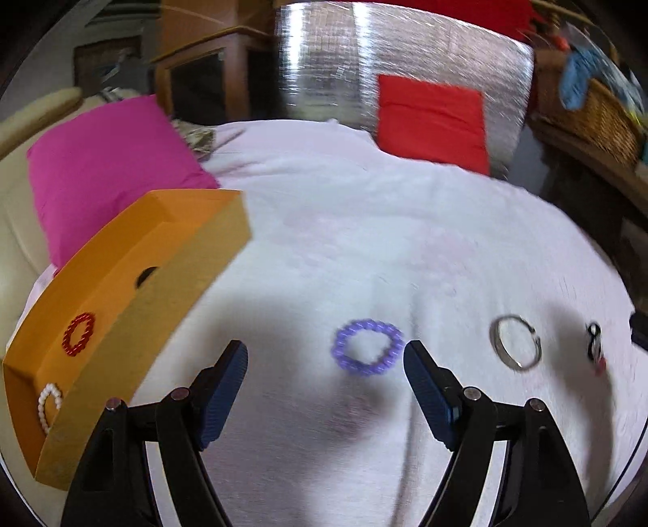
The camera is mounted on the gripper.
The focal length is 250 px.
Is it pixel x=295, y=344 or pixel x=124, y=179 that's farther from the camera?
pixel x=124, y=179
What is the depth value of pixel x=429, y=262? I need it in inches. Number only.
10.4
Estimate depth: pixel x=211, y=341. I need it in inches. Number only.
7.6
